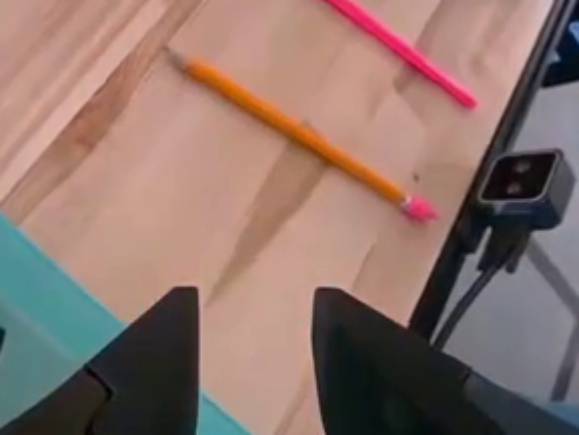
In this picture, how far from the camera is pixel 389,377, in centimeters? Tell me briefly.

From where the picture was taken, pixel 389,377 is about 8 centimeters away.

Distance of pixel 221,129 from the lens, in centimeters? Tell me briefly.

From where the picture was taken, pixel 221,129 is about 33 centimeters away.

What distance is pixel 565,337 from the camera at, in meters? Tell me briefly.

The distance from the camera to pixel 565,337 is 2.44 meters.

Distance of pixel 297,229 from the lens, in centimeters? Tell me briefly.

Pixel 297,229 has a depth from the camera of 35 centimeters.

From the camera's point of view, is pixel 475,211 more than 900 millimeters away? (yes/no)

no

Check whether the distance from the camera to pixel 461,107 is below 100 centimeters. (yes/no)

yes

